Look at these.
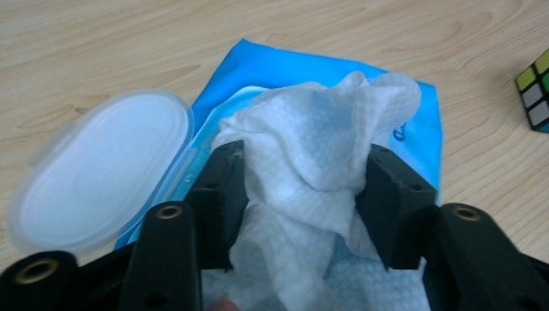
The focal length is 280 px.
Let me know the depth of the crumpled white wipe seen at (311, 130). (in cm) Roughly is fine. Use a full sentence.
The crumpled white wipe seen at (311, 130) appears at a camera distance of 11 cm.
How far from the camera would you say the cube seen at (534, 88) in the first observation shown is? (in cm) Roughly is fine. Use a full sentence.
The distance from the camera to the cube seen at (534, 88) in the first observation shown is 22 cm.
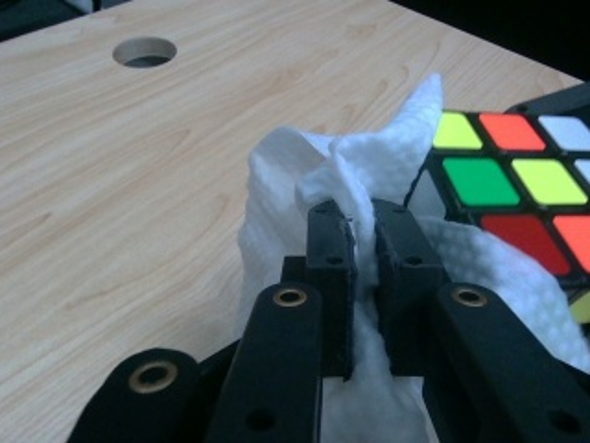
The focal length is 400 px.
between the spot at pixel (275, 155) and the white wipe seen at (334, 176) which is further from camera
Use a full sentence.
Between the spot at pixel (275, 155) and the white wipe seen at (334, 176), the one lying at greater depth is the spot at pixel (275, 155).
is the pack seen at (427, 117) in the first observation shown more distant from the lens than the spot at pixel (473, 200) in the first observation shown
no
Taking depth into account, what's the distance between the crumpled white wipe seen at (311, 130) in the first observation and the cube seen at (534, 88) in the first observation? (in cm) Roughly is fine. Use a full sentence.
The distance of the crumpled white wipe seen at (311, 130) in the first observation from the cube seen at (534, 88) in the first observation is about 23 cm.
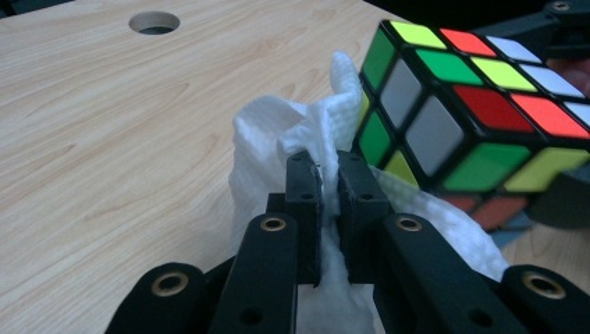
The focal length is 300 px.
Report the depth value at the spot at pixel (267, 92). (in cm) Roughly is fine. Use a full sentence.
In camera coordinates, the spot at pixel (267, 92) has a depth of 26 cm.
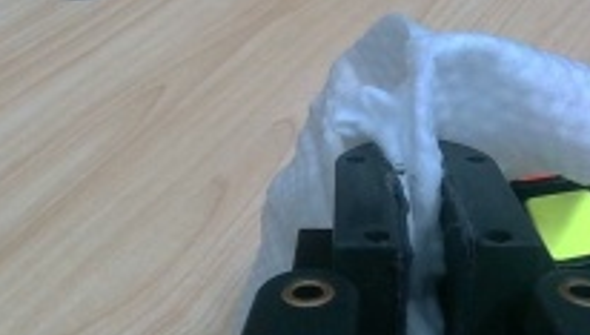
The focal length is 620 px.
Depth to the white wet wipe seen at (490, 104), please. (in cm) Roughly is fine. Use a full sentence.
Along the camera's viewing axis, the white wet wipe seen at (490, 104) is 11 cm out.
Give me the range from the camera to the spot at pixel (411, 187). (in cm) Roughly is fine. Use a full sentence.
From where the picture was taken, the spot at pixel (411, 187) is about 10 cm away.
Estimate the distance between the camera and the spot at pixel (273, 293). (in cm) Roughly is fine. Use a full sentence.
Seen from the camera, the spot at pixel (273, 293) lies at a depth of 7 cm.
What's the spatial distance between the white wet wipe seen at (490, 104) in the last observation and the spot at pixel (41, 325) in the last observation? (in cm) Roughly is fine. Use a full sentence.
Measured point to point, the white wet wipe seen at (490, 104) in the last observation and the spot at pixel (41, 325) in the last observation are 18 cm apart.
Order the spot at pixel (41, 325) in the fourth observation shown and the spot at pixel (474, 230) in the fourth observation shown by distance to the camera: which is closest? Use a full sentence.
Between the spot at pixel (474, 230) in the fourth observation shown and the spot at pixel (41, 325) in the fourth observation shown, the nearer to the camera turns out to be the spot at pixel (474, 230) in the fourth observation shown.
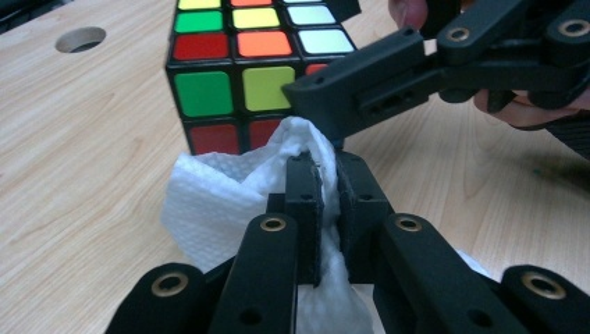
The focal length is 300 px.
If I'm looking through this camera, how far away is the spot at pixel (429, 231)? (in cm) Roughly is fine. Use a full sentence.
From the viewpoint of this photo, the spot at pixel (429, 231) is 7 cm away.
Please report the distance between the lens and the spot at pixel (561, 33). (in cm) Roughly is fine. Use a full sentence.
In camera coordinates, the spot at pixel (561, 33) has a depth of 7 cm.
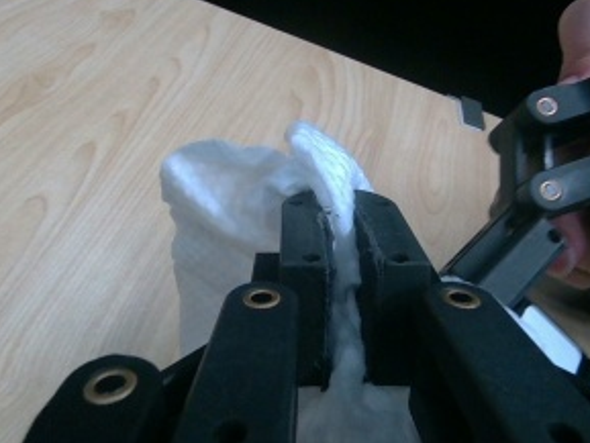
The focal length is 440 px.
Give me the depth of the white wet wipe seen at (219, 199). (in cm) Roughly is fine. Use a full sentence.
The range from the camera to the white wet wipe seen at (219, 199) is 13 cm.
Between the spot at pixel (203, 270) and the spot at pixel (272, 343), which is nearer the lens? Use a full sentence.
Looking at the spot at pixel (272, 343) and the spot at pixel (203, 270), the camera sits closer to the spot at pixel (272, 343).
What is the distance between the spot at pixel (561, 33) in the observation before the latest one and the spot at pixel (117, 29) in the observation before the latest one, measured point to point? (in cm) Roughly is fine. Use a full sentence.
Between the spot at pixel (561, 33) in the observation before the latest one and the spot at pixel (117, 29) in the observation before the latest one, the distance is 38 cm.
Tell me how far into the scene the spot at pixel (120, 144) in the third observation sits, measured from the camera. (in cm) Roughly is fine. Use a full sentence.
The camera is separated from the spot at pixel (120, 144) in the third observation by 21 cm.
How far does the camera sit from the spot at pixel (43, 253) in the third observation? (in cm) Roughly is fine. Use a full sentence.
Along the camera's viewing axis, the spot at pixel (43, 253) in the third observation is 16 cm out.
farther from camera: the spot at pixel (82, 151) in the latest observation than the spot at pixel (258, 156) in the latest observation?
yes
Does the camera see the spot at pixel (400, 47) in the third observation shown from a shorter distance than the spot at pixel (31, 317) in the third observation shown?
yes
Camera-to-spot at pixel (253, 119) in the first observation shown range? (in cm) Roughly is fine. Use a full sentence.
Along the camera's viewing axis, the spot at pixel (253, 119) in the first observation shown is 11 cm out.
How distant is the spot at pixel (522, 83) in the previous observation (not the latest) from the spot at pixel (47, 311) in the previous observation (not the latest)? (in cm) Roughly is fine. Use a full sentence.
The straight-line distance between the spot at pixel (47, 311) in the previous observation (not the latest) and the spot at pixel (522, 83) in the previous observation (not the latest) is 23 cm.
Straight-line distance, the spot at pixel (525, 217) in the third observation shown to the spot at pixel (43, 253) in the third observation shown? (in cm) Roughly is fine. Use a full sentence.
Measured point to point, the spot at pixel (525, 217) in the third observation shown and the spot at pixel (43, 253) in the third observation shown are 23 cm apart.
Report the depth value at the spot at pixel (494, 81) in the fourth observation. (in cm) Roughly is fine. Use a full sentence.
The estimated depth of the spot at pixel (494, 81) in the fourth observation from the camera is 10 cm.
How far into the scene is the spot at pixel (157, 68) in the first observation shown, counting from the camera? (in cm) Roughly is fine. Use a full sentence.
The photo places the spot at pixel (157, 68) in the first observation shown at a depth of 23 cm.
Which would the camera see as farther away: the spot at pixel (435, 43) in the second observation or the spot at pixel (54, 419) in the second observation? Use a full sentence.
Looking at the spot at pixel (435, 43) in the second observation and the spot at pixel (54, 419) in the second observation, the one further back is the spot at pixel (435, 43) in the second observation.
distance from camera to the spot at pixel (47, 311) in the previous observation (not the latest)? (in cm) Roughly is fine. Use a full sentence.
The z-distance from the camera to the spot at pixel (47, 311) in the previous observation (not the latest) is 16 cm.
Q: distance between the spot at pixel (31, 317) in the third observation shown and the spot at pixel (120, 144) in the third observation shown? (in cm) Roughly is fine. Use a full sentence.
The real-world distance between the spot at pixel (31, 317) in the third observation shown and the spot at pixel (120, 144) in the third observation shown is approximately 11 cm.
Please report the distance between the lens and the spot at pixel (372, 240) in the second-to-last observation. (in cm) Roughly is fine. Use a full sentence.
The spot at pixel (372, 240) in the second-to-last observation has a depth from the camera of 8 cm.
